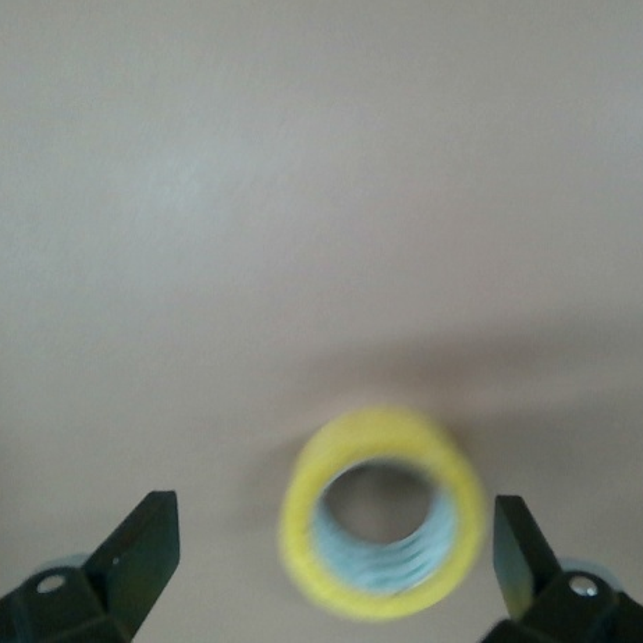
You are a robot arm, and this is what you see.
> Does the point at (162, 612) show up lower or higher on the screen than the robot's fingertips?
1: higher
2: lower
2
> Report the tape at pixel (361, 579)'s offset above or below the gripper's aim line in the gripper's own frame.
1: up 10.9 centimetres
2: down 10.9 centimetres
2
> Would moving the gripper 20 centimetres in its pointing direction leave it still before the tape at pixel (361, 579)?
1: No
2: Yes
1
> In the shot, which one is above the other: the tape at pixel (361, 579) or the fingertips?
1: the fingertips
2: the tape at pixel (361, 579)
1
